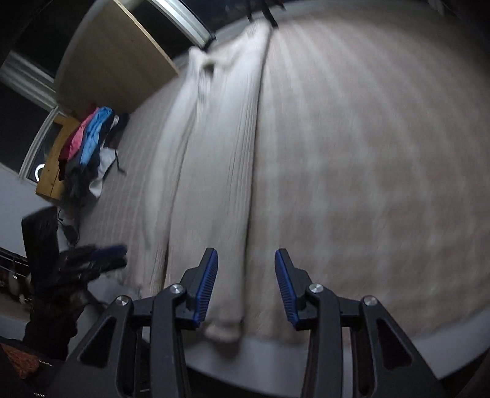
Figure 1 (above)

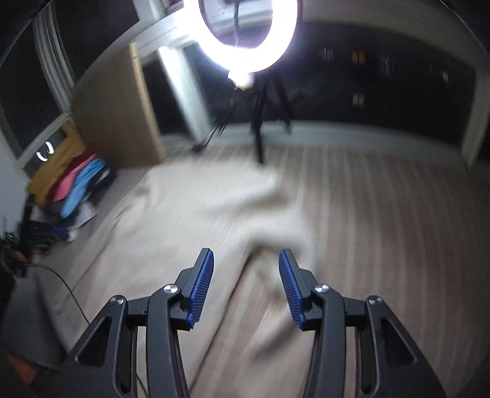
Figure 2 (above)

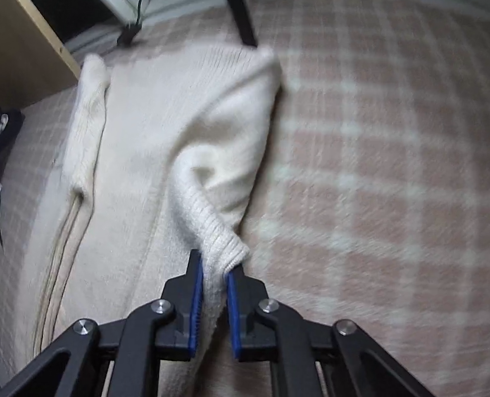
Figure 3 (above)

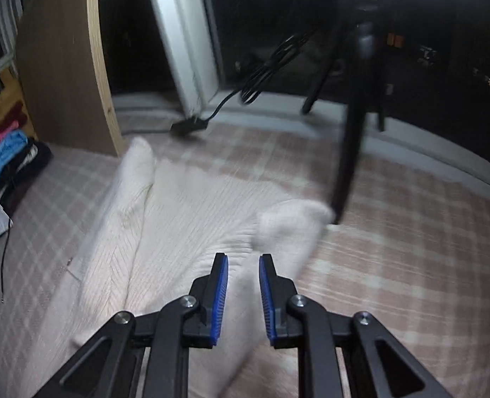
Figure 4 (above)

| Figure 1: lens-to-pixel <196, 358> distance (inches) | 5 |
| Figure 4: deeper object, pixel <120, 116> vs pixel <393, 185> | pixel <120, 116> |
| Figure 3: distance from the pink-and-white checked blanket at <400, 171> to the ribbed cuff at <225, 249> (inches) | 5 |
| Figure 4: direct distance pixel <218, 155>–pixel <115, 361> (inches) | 7 |
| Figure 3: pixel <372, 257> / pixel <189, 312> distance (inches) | 4 |
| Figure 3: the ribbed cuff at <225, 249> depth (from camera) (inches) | 5 |
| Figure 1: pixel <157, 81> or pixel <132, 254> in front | pixel <132, 254> |
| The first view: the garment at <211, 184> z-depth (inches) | 8 |
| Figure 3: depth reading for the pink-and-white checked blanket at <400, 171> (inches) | 6 |
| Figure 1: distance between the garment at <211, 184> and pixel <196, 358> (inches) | 7 |
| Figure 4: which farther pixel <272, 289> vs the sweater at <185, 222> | sweater at <185, 222> |
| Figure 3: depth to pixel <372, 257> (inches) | 5 |
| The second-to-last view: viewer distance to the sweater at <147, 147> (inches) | 9 |
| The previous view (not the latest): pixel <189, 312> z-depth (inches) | 3 |
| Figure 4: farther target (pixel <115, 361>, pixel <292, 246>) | pixel <292, 246> |
